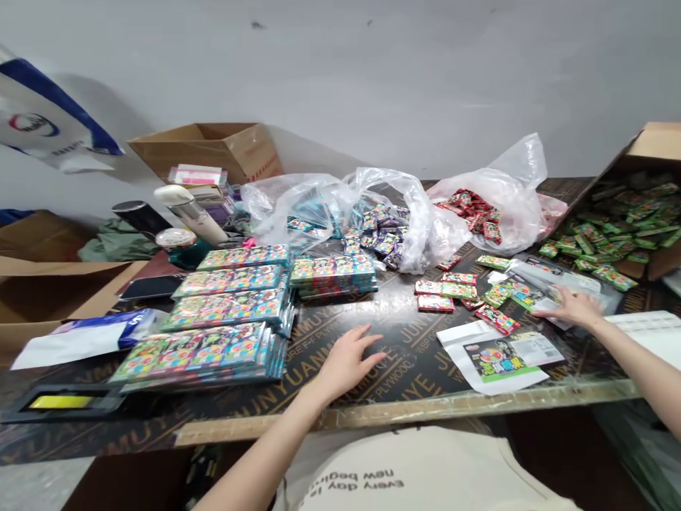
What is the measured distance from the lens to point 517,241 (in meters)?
0.55

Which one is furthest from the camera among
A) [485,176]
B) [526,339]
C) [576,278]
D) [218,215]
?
[218,215]

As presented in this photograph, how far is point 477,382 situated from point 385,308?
0.25 m

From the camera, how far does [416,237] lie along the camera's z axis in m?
0.56

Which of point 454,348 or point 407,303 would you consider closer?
point 454,348

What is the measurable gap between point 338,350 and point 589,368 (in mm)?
497

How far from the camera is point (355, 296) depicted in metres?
0.56

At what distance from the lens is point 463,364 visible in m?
0.40

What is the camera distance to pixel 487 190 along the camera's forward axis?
0.64m

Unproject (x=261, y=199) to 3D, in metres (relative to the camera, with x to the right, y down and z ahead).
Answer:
(-0.234, -0.231, 0.751)

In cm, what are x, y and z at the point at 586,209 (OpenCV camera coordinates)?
(85.5, -21.3, 62.5)

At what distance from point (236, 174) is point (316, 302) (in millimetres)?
632

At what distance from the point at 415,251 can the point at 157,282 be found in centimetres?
69.3

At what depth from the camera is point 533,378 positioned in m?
0.36

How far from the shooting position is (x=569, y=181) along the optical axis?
1.00 metres

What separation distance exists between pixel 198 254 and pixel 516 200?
888 millimetres

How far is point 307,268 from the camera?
0.54 metres

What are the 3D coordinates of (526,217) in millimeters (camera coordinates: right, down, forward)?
(516, -140, 534)

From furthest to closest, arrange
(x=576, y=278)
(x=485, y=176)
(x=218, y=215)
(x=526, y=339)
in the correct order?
1. (x=218, y=215)
2. (x=485, y=176)
3. (x=576, y=278)
4. (x=526, y=339)

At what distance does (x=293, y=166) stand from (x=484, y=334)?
1.38 metres

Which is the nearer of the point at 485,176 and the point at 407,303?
the point at 407,303

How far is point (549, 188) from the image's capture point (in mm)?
964
